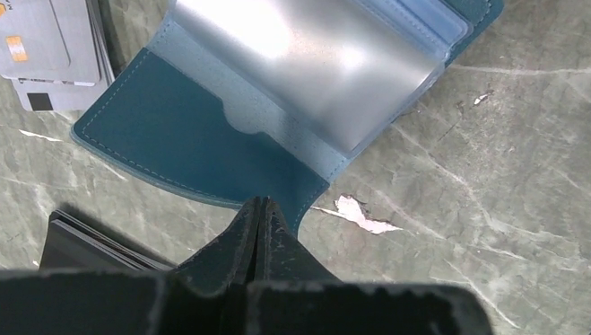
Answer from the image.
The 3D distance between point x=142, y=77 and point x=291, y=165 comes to 7 cm.
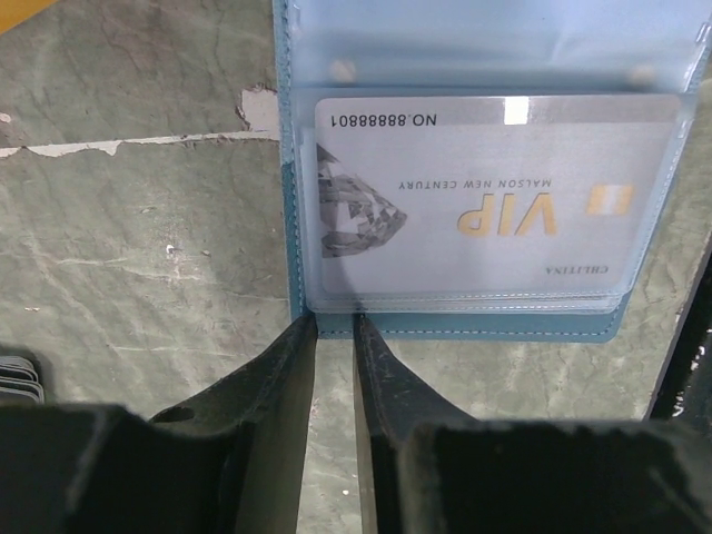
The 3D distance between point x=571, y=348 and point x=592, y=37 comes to 10 cm.
